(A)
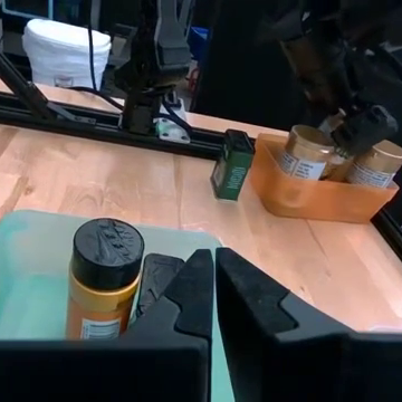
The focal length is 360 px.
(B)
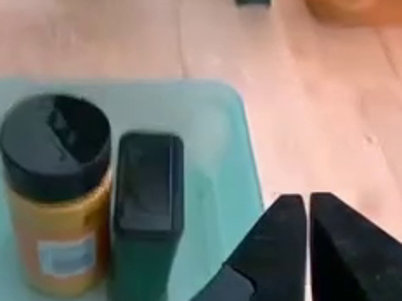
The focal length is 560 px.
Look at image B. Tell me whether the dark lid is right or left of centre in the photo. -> left
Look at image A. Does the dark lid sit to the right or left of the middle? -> left
